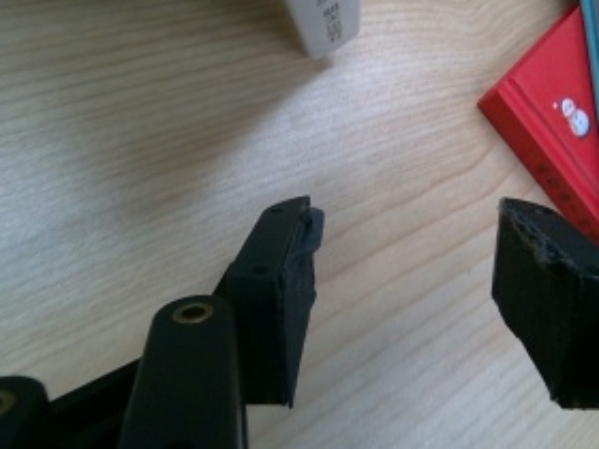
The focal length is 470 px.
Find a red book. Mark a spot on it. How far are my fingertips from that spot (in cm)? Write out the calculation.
Where the fingertips would meet: at (400, 236), depth ≈ 11.2 cm
Red book: at (548, 122), depth ≈ 14.8 cm
Ahead = object depth − fingertip depth = 14.8 − 11.2 = 3.6 cm
Right of the fingertips ≈ 5.1 cm
Down from the fingertips ≈ -3.6 cm
Straight-line distance = √(ahead² + right² + down²) = √(3.6² + 5.1² + (-3.6)²) = 7.2 cm
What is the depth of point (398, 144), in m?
0.137
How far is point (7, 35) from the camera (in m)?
0.101
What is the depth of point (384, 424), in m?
0.121
